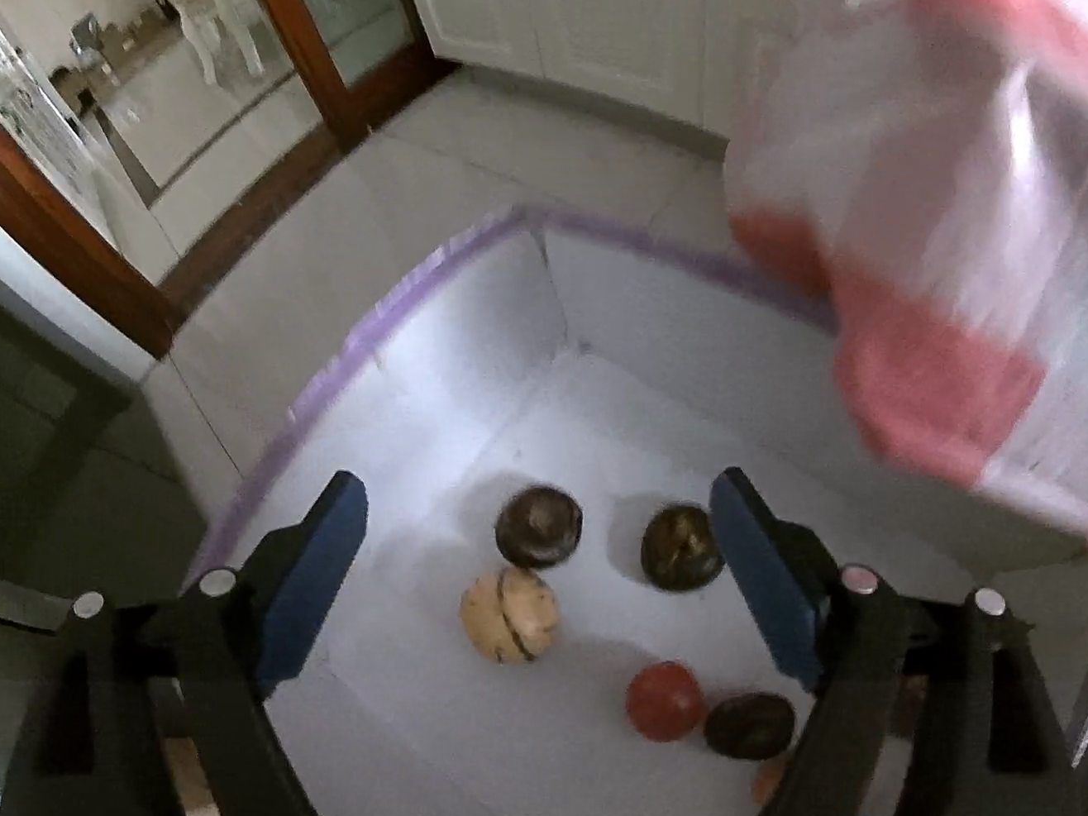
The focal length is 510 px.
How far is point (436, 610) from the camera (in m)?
0.23
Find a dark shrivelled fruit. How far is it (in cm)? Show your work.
Position in the image: (540, 526)
Endpoints: (495, 527), (581, 527)
Size in pixels = 581 - 495 = 86 px
True size ~ 4.0 cm
Distance = focal length * true size / size in pixels = 510 * 4.0 / 86 = 23.7 cm
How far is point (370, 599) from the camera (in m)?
0.24
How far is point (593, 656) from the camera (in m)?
0.21
